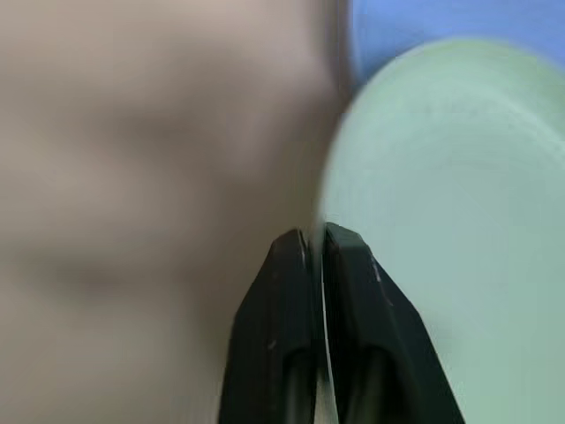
Question: Camera distance of the green plate at 442,222?
Answer: 13.2 centimeters

Question: Say which is more distant from the camera: the surface at 440,124 or the surface at 395,306.
Answer: The surface at 440,124

Question: How far off is the surface at 559,144 from the green plate at 442,222?
Answer: 9.4 centimeters

